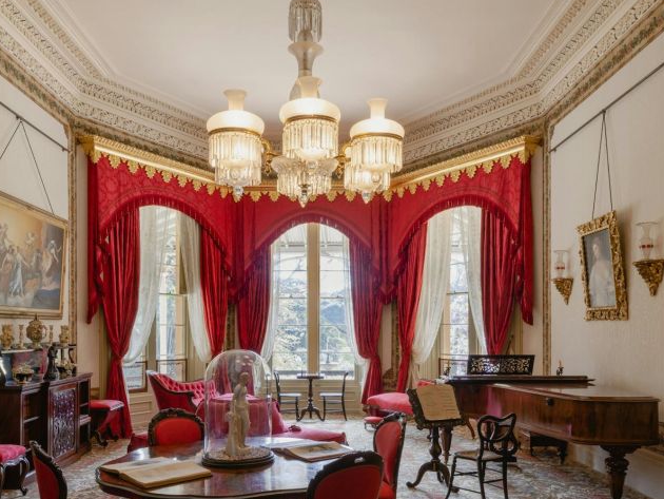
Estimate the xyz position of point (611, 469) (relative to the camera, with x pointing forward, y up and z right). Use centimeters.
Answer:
(491, -166, 210)

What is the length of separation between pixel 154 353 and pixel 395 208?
13.6 feet

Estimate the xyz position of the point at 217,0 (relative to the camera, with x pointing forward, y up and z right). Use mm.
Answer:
(5844, 2244, -1034)

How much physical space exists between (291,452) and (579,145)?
4.77 metres

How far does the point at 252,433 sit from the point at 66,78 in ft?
16.0

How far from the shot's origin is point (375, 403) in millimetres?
8296

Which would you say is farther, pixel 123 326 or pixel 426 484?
pixel 123 326

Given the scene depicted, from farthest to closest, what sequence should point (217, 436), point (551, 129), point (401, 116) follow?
1. point (401, 116)
2. point (551, 129)
3. point (217, 436)

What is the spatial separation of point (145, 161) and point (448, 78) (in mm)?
3970

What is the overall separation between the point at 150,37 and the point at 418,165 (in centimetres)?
439

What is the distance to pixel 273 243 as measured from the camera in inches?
399

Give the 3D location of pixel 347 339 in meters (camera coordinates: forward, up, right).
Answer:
(10.24, -1.43, 0.24)

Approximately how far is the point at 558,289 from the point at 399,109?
11.0ft

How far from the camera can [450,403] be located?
18.1 feet

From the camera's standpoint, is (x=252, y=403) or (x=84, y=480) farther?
(x=84, y=480)

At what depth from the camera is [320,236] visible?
10.4 meters

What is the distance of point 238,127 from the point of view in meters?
4.85

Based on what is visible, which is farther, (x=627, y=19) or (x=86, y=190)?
(x=86, y=190)

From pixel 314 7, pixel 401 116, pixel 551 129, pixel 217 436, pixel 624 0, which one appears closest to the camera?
pixel 217 436

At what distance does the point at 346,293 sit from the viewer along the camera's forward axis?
33.2 ft

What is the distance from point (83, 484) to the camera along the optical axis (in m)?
5.59

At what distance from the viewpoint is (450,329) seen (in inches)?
373

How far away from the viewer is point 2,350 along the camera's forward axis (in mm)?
5511
